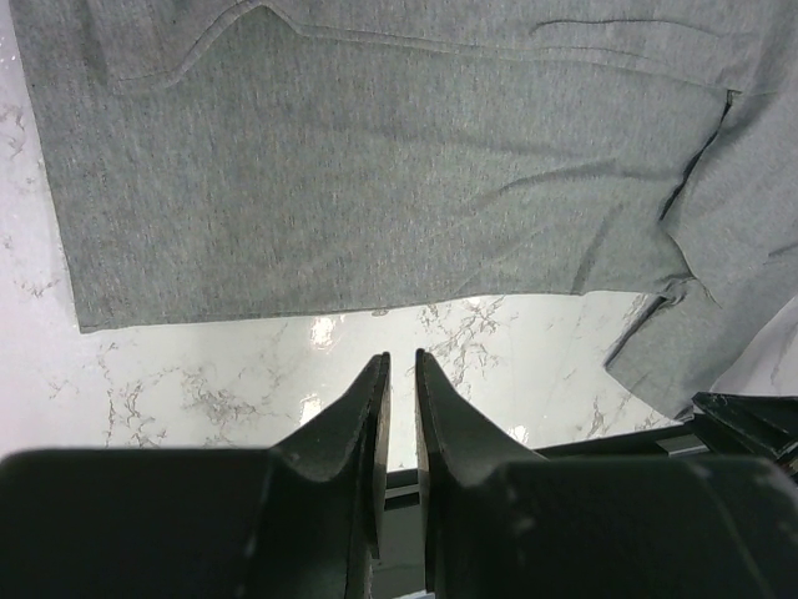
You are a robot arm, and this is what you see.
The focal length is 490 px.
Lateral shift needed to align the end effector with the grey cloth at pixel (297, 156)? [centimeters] left 5.2 centimeters
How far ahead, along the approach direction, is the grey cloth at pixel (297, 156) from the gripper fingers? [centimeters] 12.8 centimeters
